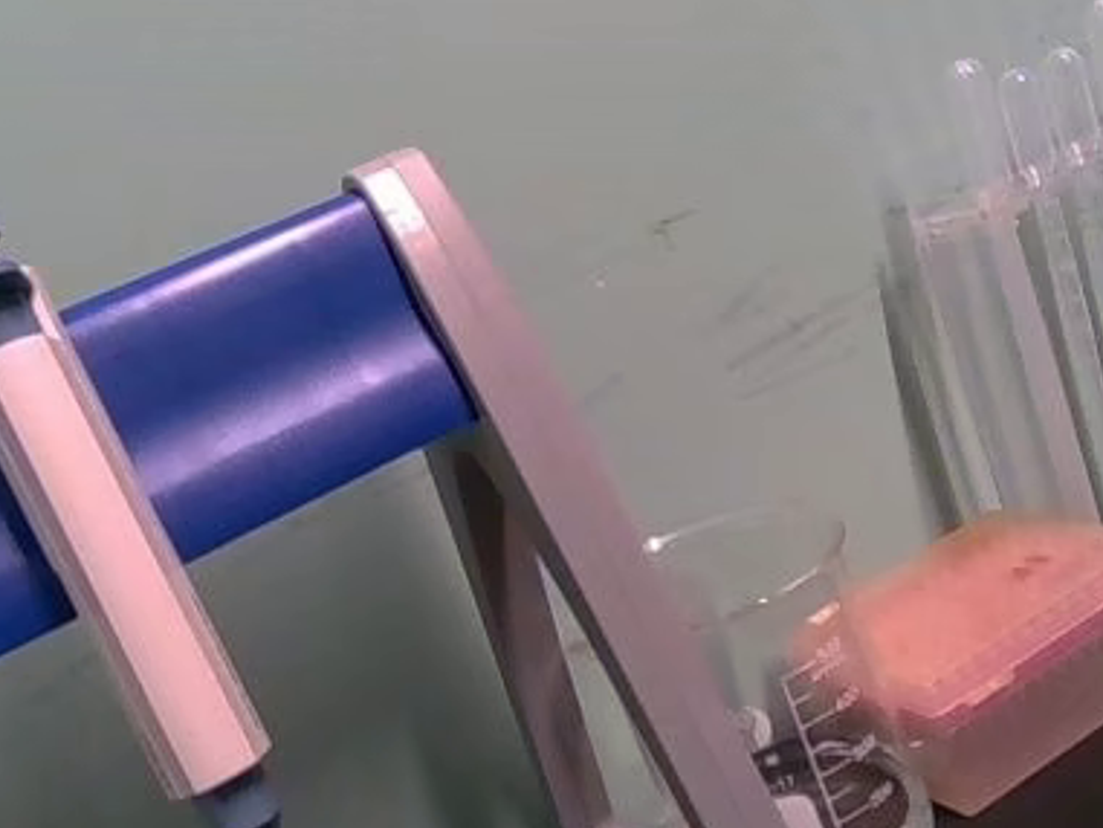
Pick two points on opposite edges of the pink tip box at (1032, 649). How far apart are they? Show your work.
Actual span ≈ 9.9 cm
Opposite edges: (955, 530), (1087, 734)
Span in pixels = √((1087 - 955)² + (734 - 530)²) = 243 px
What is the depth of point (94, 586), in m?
0.25
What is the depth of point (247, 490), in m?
0.28
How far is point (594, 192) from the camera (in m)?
0.46
